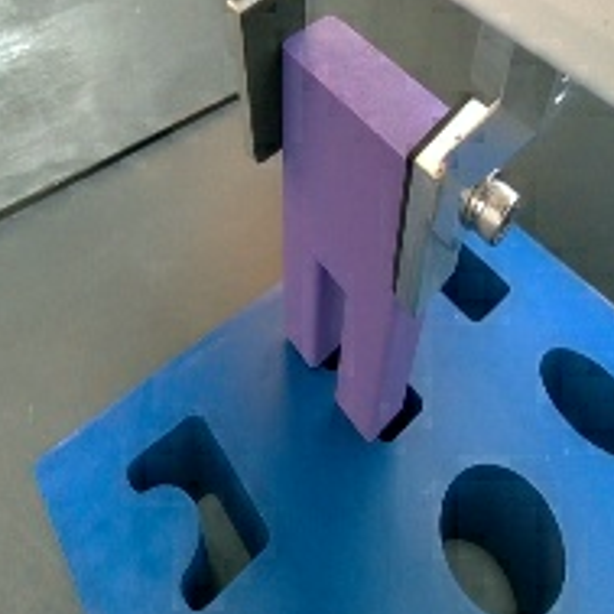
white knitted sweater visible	No.
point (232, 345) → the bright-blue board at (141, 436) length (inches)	1.8
